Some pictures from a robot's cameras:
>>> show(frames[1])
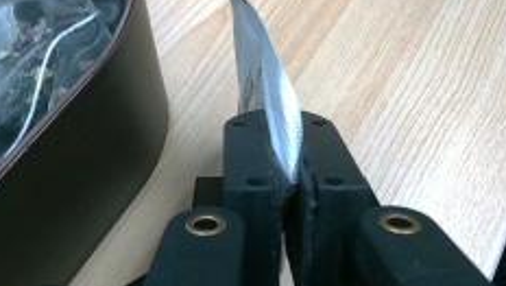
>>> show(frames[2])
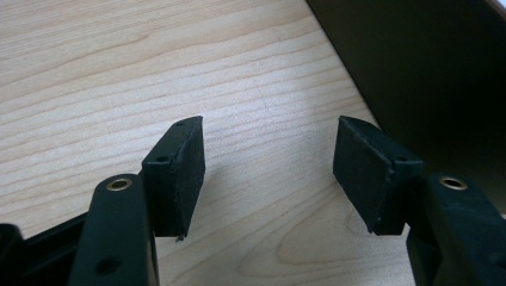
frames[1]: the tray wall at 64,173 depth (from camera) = 10.3 cm
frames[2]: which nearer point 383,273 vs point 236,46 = Point 383,273
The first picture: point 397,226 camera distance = 7.8 cm
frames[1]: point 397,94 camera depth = 16.9 cm
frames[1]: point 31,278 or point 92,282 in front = Point 31,278
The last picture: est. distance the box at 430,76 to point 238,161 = 7.8 cm
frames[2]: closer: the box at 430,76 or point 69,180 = The box at 430,76
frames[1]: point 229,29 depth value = 18.1 cm
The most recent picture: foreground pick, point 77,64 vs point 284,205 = Point 284,205
